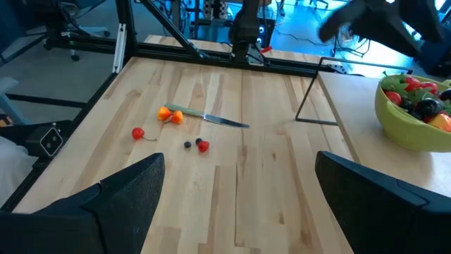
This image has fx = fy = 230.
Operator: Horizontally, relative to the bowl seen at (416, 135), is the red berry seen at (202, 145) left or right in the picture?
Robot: Left
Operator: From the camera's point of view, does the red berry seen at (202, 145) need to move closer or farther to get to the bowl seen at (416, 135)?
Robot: Closer
